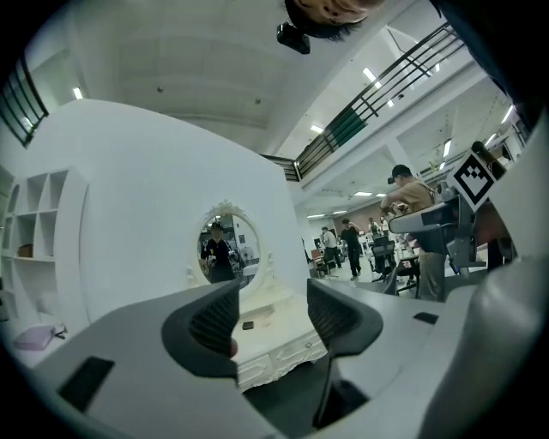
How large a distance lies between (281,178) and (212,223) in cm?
93.0

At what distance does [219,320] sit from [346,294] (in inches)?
3.03

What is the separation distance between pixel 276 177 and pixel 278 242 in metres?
0.731

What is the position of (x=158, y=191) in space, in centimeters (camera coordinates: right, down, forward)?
(-88.2, -20.3, 79.2)

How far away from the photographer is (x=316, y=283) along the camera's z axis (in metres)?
0.085

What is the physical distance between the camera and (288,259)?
1.141 metres

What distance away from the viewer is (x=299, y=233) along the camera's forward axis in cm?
132.3

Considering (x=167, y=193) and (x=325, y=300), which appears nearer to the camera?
(x=325, y=300)

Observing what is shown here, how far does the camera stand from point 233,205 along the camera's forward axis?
106.1 cm

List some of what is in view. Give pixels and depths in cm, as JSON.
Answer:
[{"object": "compact", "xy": [247, 326], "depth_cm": 69.9}]

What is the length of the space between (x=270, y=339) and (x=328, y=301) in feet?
2.656

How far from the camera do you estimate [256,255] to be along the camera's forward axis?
1.046 m

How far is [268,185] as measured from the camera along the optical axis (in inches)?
52.30

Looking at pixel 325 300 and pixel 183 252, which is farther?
pixel 183 252

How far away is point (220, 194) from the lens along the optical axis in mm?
1038

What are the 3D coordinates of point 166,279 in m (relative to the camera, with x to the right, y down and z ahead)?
(-0.701, 0.407, 0.663)

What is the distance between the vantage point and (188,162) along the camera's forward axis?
3.212 ft

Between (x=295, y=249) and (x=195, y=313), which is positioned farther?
(x=295, y=249)
